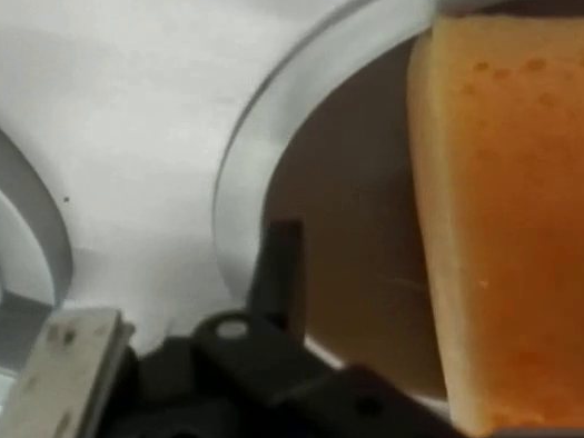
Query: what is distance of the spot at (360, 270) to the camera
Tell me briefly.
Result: Maybe 197 millimeters.
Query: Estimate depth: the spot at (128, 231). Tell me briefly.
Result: The depth is 201 millimeters.
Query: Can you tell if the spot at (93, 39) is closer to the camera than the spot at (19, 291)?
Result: Yes
